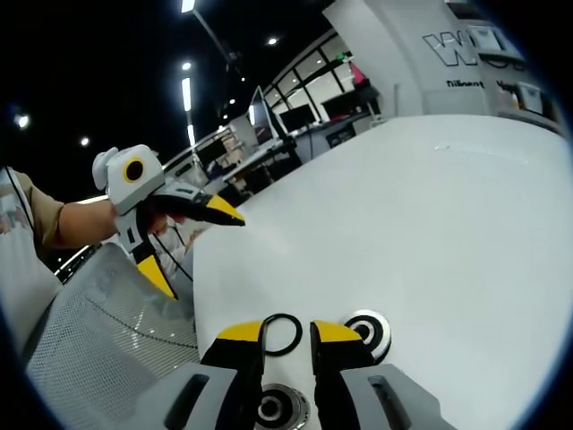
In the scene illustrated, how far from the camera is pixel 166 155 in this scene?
3.94 meters

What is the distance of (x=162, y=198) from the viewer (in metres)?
0.20

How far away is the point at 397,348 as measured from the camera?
99mm

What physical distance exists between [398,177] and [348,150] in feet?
1.17

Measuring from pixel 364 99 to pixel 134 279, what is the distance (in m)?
2.50

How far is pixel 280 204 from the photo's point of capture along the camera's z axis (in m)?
0.44

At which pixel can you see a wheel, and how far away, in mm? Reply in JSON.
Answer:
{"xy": [369, 331], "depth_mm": 106}

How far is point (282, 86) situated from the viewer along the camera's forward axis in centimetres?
353.7

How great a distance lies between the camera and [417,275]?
0.14 metres

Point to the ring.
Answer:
(282, 333)

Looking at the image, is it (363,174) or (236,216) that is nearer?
(236,216)

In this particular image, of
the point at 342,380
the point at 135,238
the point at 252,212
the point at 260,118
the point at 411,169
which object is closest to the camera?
the point at 342,380

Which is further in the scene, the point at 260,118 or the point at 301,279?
the point at 260,118

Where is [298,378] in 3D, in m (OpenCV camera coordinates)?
(0.007, 0.118, 0.113)

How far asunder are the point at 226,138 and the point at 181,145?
1264mm

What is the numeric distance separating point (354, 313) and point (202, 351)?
0.18 meters

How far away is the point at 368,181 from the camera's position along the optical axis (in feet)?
1.11

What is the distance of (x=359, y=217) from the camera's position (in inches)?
10.10

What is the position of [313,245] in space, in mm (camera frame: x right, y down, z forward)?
(33, 26, 253)
